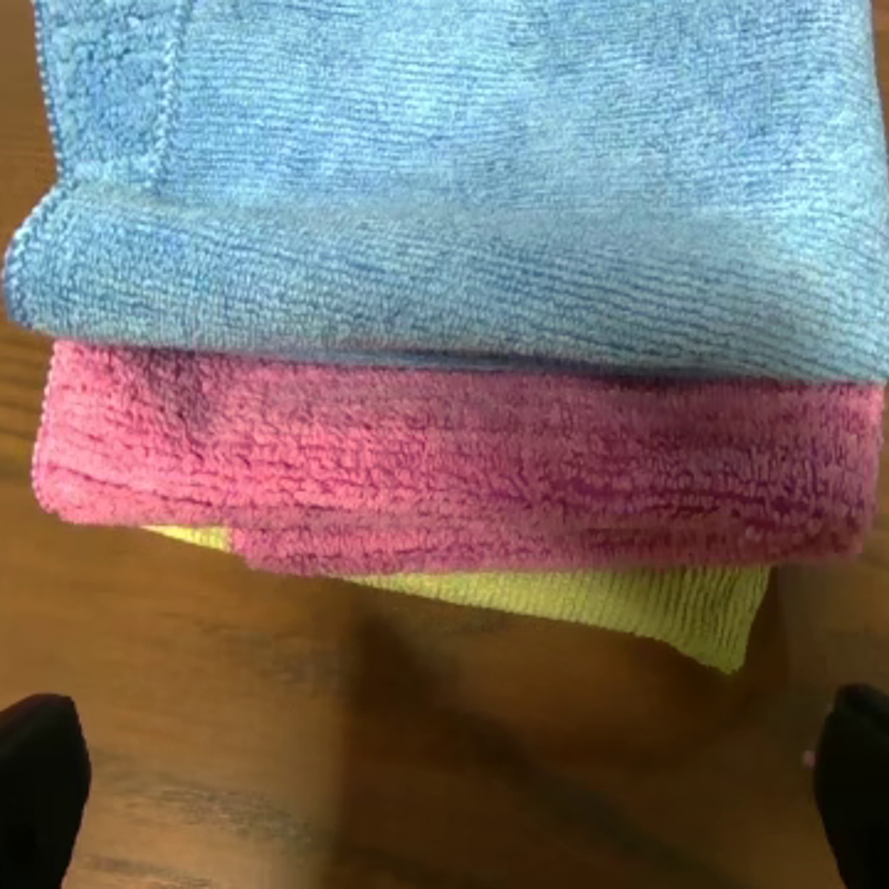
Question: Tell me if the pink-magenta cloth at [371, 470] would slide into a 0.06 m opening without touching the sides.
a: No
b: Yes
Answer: b

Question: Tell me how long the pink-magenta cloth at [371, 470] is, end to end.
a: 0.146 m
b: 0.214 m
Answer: a

